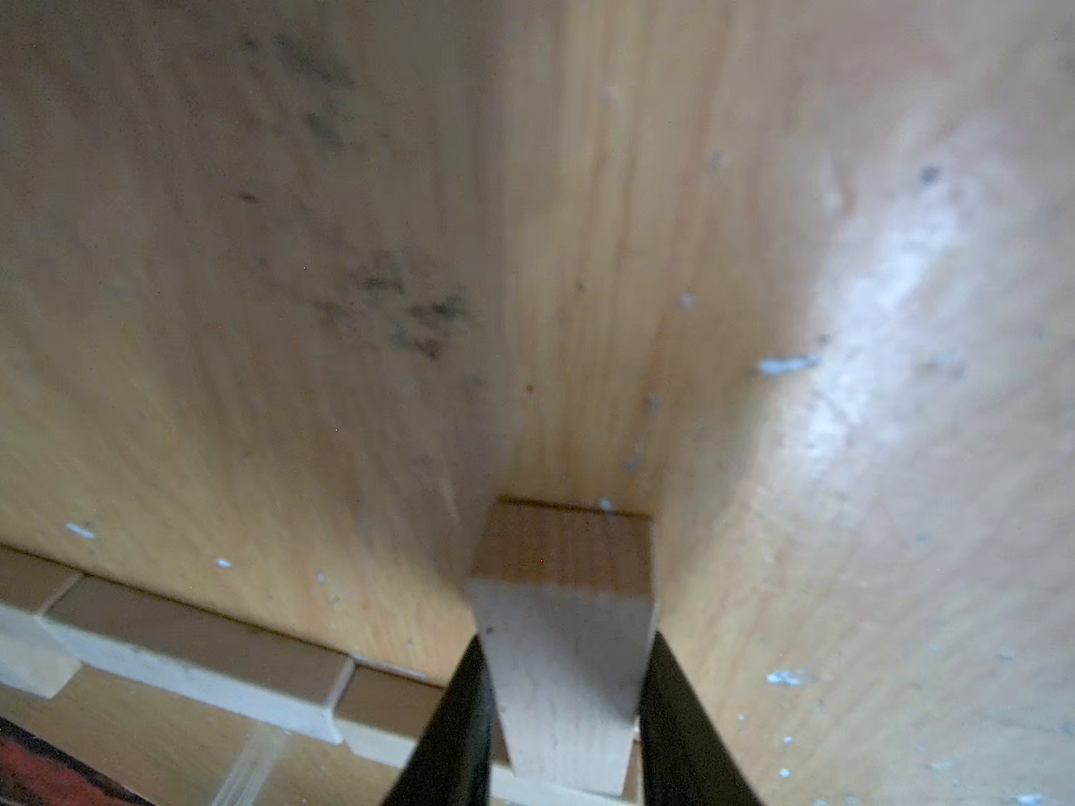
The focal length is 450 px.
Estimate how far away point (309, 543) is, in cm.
10.1
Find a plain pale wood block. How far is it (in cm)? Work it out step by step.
Position in the image: (561, 577)
Edges: (479, 629), (647, 660)
Apparent span = √((647 − 479)² + (660 − 629)²) = 171 px
Physical span ≈ 2.7 cm
Depth = focal length × physical span / apparent span = 450 × 2.7 / 171 = 7.1 cm
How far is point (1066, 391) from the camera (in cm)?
5.0
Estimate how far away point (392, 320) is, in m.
0.062
